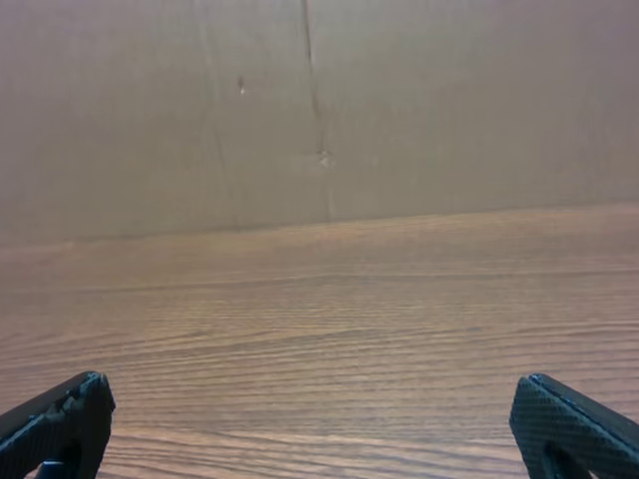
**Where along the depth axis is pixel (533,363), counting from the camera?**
0.342 metres.

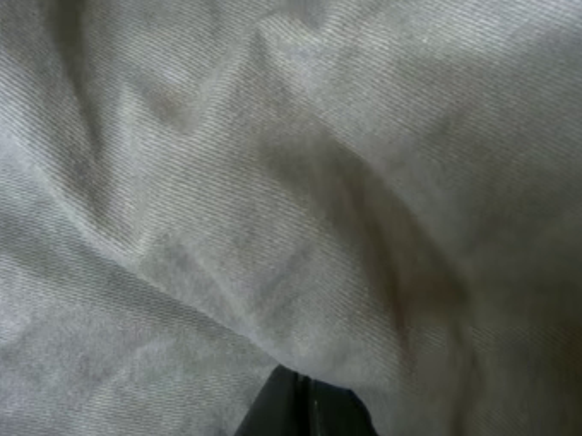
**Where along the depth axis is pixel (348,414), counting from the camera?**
0.074 metres.

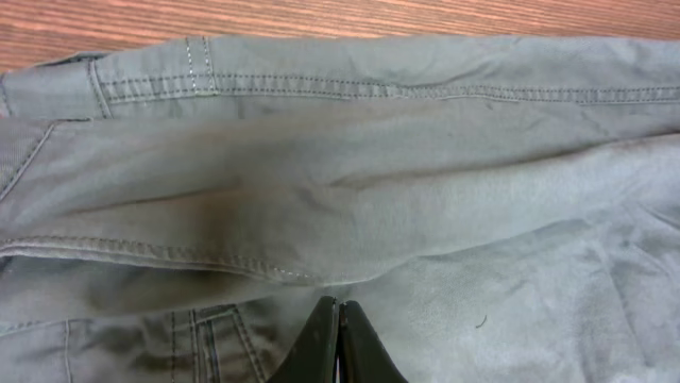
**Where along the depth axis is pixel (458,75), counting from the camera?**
0.199 metres.

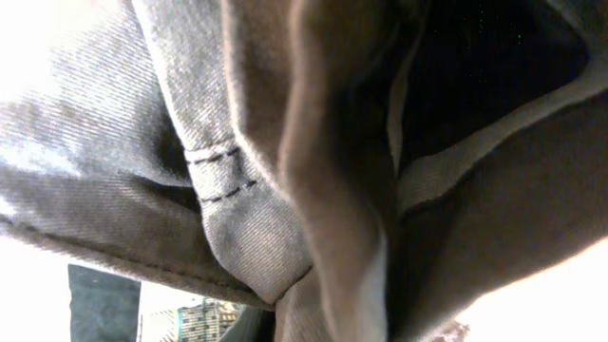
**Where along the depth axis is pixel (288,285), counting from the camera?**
0.076 metres.

